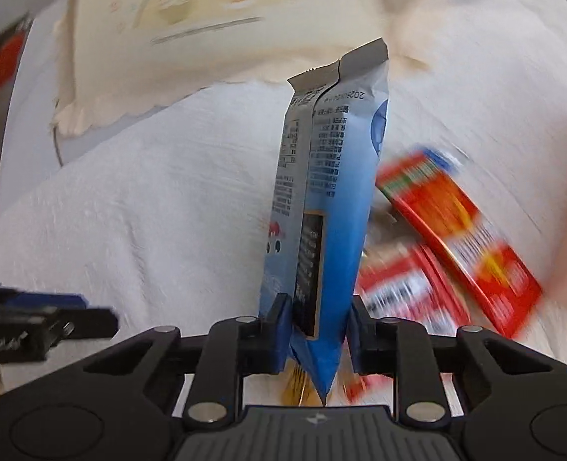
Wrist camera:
(1) If you stretched a string from the spot at 432,391 straight to the spot at 562,142, how long would it be, in cm? Just the number.
Solution: 34.8
(2) distance from camera to the spot at 212,145, in cm? Just the number.
Solution: 32.8
(3) What's the depth to the spot at 562,142, in cm? Just the number.
Solution: 28.0
(4) How far into the scene is the spot at 432,391, counting from the camera, in cm? Just the number.
Solution: 6.0
(5) How far is the spot at 268,417 from where the picture was taken, in cm? Just the number.
Solution: 5.7
(6) Which is closer to where the photo was taken from, the spot at 143,300 or the spot at 408,251?
Solution: spot at 408,251
(7) Taking 9 centimeters as the threshold, is the spot at 534,314 beyond it from the camera? Write 1 for yes and 0 for no.
Solution: 1
